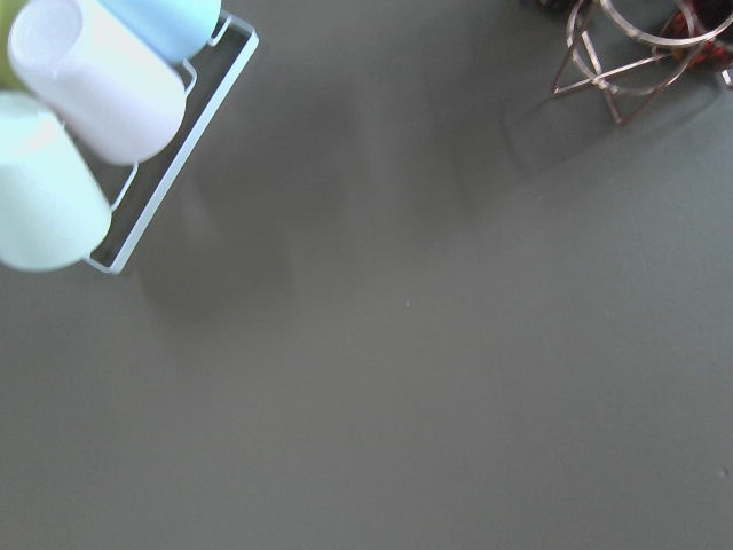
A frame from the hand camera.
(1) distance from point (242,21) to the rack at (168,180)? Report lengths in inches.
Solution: About 5.9in, straight-line.
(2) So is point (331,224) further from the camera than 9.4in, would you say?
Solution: Yes
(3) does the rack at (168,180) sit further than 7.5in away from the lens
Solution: Yes
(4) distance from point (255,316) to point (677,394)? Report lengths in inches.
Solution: roughly 12.7in
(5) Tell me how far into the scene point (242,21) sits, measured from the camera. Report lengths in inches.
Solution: The camera is 17.7in from point (242,21).
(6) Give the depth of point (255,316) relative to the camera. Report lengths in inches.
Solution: Around 16.7in.
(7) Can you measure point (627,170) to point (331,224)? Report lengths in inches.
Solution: ~9.2in
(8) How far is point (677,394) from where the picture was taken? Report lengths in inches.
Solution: Roughly 15.4in.
